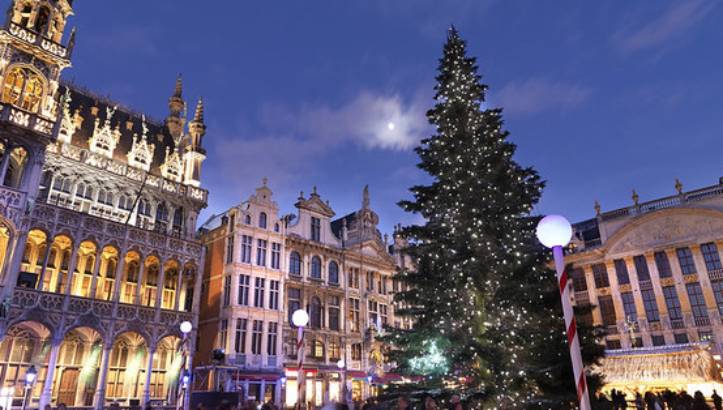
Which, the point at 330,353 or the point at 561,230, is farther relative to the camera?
the point at 330,353

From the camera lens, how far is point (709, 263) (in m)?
43.8

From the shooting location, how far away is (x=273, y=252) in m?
38.4

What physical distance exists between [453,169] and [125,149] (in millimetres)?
27747

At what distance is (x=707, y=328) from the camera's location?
137ft

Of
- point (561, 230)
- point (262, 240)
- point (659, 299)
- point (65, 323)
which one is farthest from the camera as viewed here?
point (659, 299)

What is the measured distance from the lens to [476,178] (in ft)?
52.0

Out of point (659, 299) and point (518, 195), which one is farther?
point (659, 299)

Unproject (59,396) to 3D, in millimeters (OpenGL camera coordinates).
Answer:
(-17890, -11332, -25750)

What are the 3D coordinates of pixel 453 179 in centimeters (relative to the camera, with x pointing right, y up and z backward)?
(330, 90, -1632)

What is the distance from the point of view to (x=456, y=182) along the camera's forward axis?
1622cm

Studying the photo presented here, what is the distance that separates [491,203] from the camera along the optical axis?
50.7ft

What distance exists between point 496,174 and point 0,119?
26.3m

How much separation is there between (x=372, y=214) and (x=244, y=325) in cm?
1981

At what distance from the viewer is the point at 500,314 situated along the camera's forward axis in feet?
47.8

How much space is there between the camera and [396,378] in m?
40.9

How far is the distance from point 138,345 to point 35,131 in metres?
14.6

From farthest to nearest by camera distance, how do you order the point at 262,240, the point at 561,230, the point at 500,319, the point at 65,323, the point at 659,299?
the point at 659,299 → the point at 262,240 → the point at 65,323 → the point at 500,319 → the point at 561,230

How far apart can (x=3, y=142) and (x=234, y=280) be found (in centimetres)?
1712

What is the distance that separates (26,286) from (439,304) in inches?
919

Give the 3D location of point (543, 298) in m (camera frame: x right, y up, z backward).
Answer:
(5.90, -3.04, -14.70)

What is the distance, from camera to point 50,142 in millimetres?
26464
